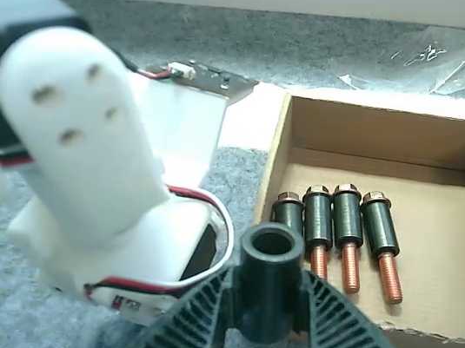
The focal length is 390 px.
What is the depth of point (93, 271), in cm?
13.2
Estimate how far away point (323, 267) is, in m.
0.234
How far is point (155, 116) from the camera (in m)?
0.170
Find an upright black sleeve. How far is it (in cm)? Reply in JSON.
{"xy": [271, 278], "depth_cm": 10.6}
